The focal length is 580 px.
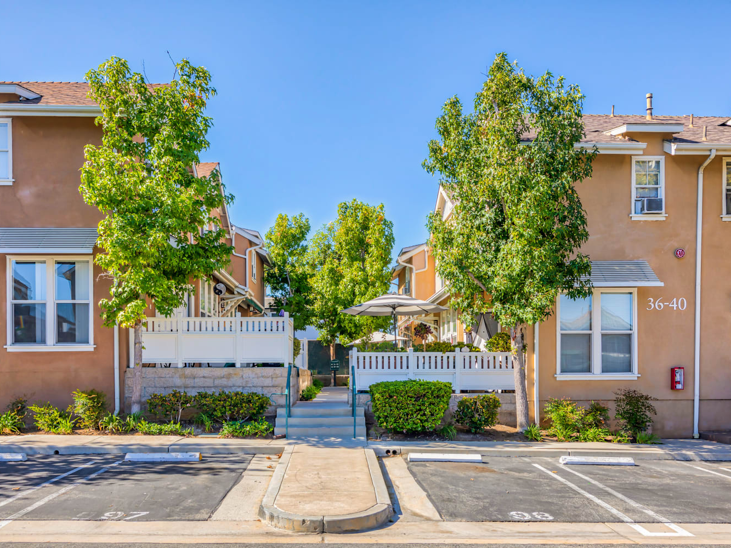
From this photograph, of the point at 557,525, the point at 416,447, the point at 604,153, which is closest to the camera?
the point at 557,525

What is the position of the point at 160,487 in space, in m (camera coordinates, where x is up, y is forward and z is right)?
(-3.05, 8.23, -2.92)

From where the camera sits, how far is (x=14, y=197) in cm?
1269

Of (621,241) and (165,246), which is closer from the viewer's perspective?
(165,246)

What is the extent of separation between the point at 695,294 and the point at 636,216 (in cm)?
228

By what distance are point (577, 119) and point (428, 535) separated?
956 centimetres

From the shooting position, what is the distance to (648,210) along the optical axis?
13844 mm

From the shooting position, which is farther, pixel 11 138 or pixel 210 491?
pixel 11 138

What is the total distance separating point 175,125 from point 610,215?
9997mm

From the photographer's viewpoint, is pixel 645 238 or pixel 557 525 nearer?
pixel 557 525

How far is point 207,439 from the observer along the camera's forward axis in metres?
11.3

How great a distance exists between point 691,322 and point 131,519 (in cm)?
1264

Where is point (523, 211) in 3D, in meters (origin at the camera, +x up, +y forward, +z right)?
(1.22, 11.47, 3.09)

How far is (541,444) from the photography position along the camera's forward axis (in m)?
11.8

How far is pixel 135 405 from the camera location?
12247 millimetres

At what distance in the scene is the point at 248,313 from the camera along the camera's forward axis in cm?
3071

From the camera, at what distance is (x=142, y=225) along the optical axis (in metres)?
11.5

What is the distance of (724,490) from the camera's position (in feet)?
29.2

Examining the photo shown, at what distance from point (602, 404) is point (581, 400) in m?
0.51

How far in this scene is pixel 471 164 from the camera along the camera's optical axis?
12.5 meters

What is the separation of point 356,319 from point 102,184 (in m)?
16.7

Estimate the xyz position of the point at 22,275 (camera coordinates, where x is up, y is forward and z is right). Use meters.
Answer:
(-0.04, 12.71, -7.61)

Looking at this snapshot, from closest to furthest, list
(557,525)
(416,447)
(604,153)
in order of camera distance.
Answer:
(557,525)
(416,447)
(604,153)
